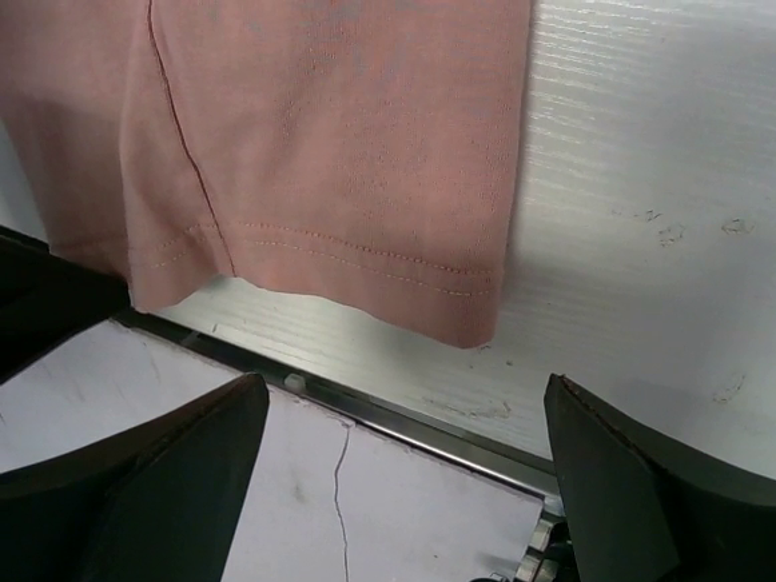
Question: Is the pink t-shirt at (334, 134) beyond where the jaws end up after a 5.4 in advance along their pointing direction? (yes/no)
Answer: no

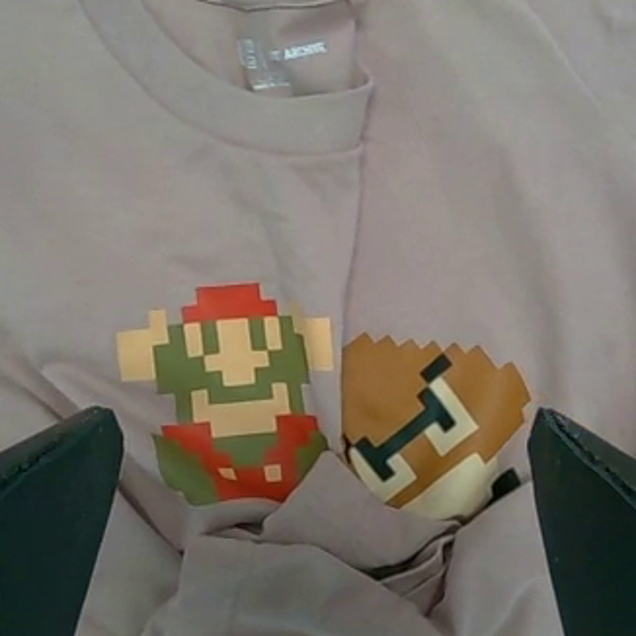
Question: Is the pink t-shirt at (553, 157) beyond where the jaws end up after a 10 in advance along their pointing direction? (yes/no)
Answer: no

